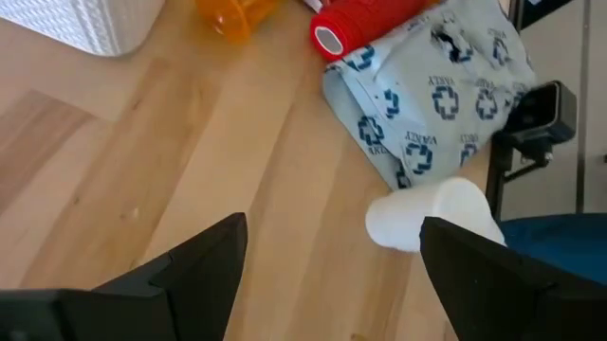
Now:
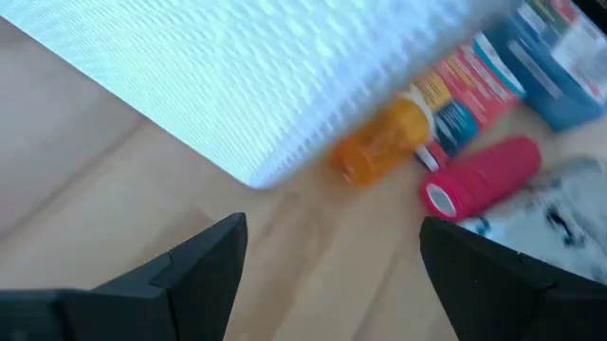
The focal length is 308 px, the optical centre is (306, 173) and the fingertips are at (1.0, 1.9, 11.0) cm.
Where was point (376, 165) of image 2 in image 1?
[251, 13]
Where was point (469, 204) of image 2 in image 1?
[355, 35]
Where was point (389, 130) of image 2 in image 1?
out of view
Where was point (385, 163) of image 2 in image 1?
[263, 10]
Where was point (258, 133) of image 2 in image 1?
out of view
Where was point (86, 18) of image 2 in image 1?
out of view
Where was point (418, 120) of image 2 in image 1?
out of view
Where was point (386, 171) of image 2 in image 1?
[267, 19]
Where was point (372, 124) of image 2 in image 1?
out of view
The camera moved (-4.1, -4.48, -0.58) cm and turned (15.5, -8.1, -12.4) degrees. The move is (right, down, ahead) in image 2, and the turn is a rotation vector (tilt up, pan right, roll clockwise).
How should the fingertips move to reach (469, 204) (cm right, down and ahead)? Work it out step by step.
In image 1: (355, 35)
Lens distortion: small
Corrected for the turn = (355, 35) rotated by (-15.5, 8.1, 12.4) degrees = (415, 140)
Parallax in y = 140 - 204 = -64 px
Pixels from centre = 140 - 173 = -33 px
Depth = (focal length * move down - pixels from centre * move ahead) / parallax = (308 * (-4.48) - (-33) * (-0.58)) / (-64) = (-1379.84 - 19.14) / (-64) = -1398.98 / (-64) = 21.9 cm
Right of the camera = (x - centre x) * depth / focal length = (469 - 306) * 21.9 / 308 = 11.6 cm
Down from the camera = (y - centre y) * depth / focal length = (204 - 173) * 21.9 / 308 = 2.2 cm
Offset = (right, down, depth) - fingertips = (11.6, 2.2, 21.9) - (1.0, 1.9, 11.0) = (10.6, 0.3, 10.9) cm
Between the fingers? no
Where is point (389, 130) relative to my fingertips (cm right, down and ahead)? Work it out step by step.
In image 1: out of view, so can't triangulate
Depth: about 21.8 cm
Right of the camera = (x - centre x) * depth / focal length = (389 - 306) * 21.8 / 308 = 5.9 cm
Down from the camera = (y - centre y) * depth / focal length = (130 - 173) * 21.8 / 308 = -3.0 cm
Offset = (right, down, depth) - fingertips = (5.9, -3.0, 21.8) - (1.0, 1.9, 11.0) = (4.9, -4.9, 10.8) cm
Between the fingers? no
